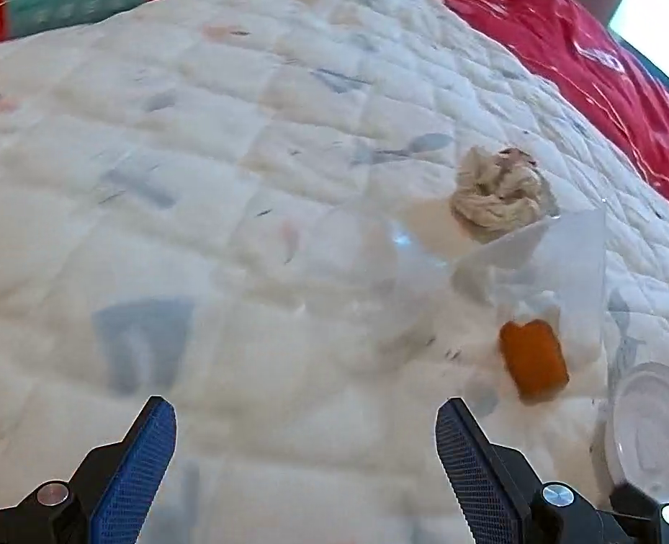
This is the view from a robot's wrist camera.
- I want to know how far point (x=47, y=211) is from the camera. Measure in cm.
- 18.7cm.
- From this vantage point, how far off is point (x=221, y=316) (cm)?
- 18.7cm.
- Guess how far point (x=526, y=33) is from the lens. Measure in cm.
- 76.8cm.
